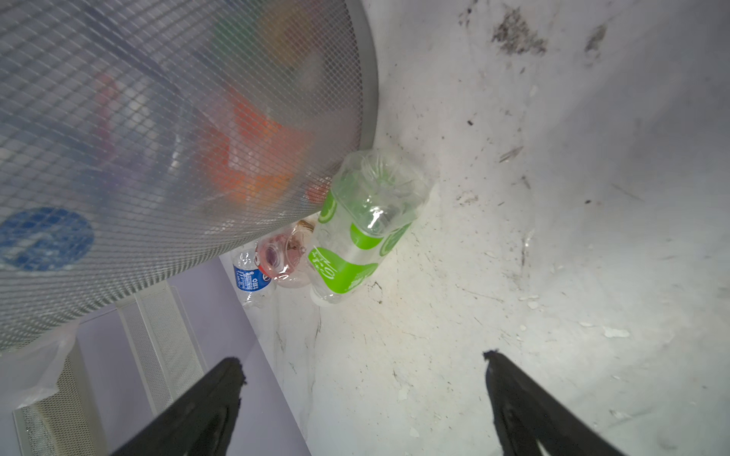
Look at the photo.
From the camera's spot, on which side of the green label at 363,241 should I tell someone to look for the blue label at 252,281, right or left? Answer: left
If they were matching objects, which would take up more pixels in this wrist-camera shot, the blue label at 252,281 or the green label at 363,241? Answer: the green label
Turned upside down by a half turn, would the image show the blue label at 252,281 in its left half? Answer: no
